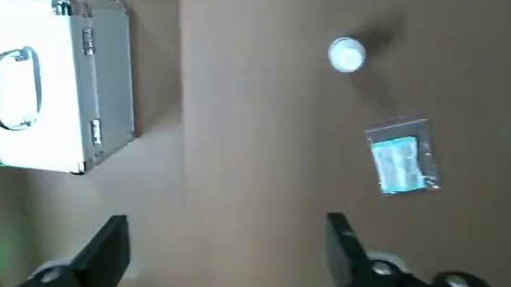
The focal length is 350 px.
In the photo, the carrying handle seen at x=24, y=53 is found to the left of the gripper.
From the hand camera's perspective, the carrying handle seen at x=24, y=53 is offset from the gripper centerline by 7.4 centimetres up.
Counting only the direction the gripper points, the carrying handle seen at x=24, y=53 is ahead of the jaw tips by 32.2 centimetres.
